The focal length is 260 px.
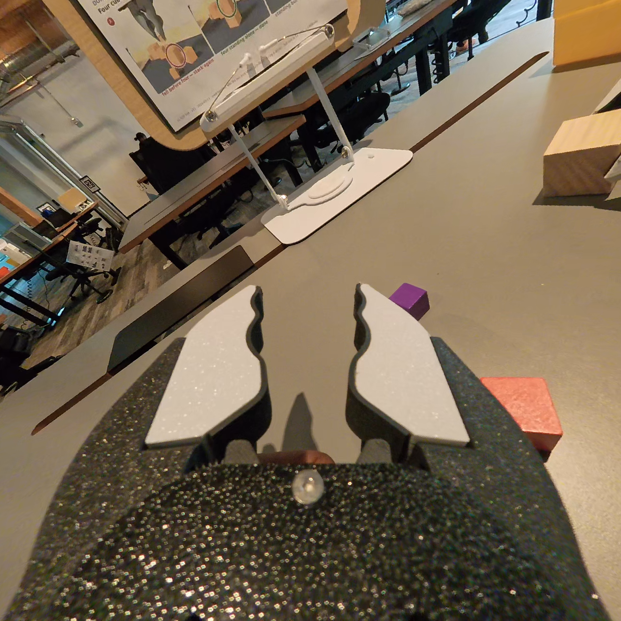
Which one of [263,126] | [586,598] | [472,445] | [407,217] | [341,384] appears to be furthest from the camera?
[263,126]

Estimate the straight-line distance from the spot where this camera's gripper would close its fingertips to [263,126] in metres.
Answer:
2.112

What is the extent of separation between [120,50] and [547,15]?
10.455 ft

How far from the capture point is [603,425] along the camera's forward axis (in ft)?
0.392

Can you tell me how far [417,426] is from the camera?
2.56 inches

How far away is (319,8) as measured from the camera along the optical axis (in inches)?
13.18

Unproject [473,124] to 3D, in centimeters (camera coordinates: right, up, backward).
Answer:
(21.8, 24.9, -34.9)

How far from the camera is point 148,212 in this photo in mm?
1662

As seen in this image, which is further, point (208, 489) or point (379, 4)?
point (379, 4)

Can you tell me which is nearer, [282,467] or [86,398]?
[282,467]

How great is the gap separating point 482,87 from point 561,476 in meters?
0.544

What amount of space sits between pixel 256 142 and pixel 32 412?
161.3 cm

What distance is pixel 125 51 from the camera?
0.297 m

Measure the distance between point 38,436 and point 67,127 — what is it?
7301 mm

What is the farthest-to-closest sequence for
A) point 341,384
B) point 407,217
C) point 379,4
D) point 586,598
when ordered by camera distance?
point 379,4 → point 407,217 → point 341,384 → point 586,598

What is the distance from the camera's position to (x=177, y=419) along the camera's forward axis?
2.58 inches

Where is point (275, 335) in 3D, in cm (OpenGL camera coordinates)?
(-3.5, -2.5, -25.9)

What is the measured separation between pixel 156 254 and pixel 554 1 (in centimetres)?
415.4

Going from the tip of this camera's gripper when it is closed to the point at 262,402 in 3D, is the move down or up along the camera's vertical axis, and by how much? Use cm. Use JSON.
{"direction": "down", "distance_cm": 3.5}

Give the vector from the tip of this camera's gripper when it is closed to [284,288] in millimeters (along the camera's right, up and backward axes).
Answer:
(-30, 17, -160)

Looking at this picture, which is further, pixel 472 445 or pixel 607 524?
pixel 607 524

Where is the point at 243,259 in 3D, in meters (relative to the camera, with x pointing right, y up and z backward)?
(-0.103, 0.078, -0.400)

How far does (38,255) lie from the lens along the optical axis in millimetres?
2976

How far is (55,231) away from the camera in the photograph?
362.3 cm

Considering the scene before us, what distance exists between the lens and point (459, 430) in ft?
0.211

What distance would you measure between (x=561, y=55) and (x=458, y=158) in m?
0.207

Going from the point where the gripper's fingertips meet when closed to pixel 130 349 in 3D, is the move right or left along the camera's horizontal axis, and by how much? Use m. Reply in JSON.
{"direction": "left", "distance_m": 0.261}
